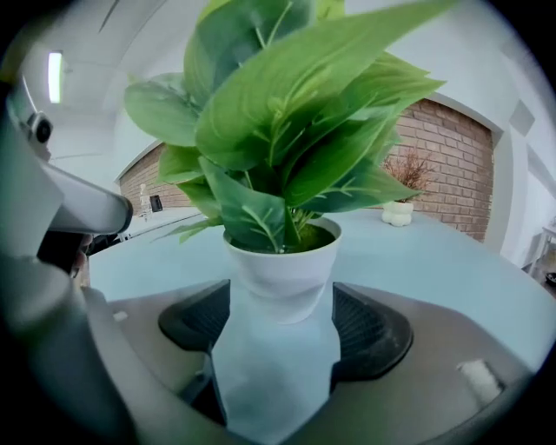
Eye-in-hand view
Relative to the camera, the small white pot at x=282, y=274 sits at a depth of 8.3 cm.
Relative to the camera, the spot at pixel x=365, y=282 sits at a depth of 15.8 cm.
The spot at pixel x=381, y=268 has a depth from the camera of 18.1 cm.
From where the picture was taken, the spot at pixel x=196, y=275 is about 19.3 cm away.
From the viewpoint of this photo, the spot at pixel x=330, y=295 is 14.7 cm away.
